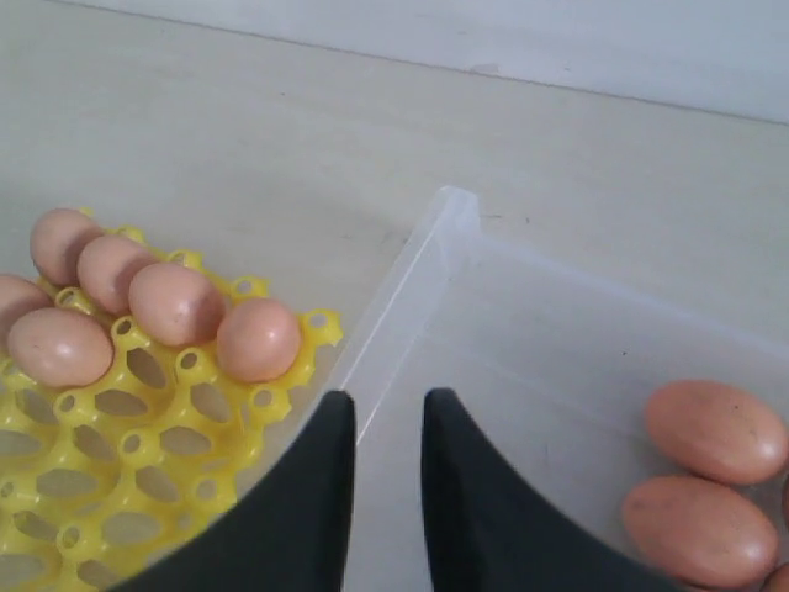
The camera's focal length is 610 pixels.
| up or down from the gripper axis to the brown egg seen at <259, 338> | down |
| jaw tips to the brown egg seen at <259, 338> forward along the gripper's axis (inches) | 7.0 |
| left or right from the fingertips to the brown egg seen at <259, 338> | left |
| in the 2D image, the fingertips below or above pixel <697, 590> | above |
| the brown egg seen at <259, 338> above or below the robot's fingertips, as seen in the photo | above |
